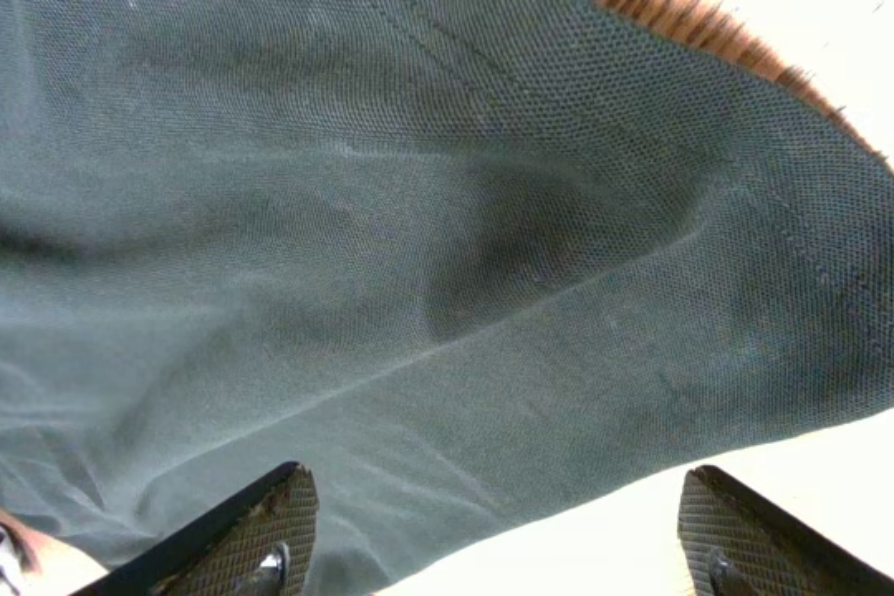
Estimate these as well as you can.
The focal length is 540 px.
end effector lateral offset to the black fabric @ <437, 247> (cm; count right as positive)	-1.5
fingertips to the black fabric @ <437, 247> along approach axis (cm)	5.9
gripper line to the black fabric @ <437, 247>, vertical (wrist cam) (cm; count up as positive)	2.5
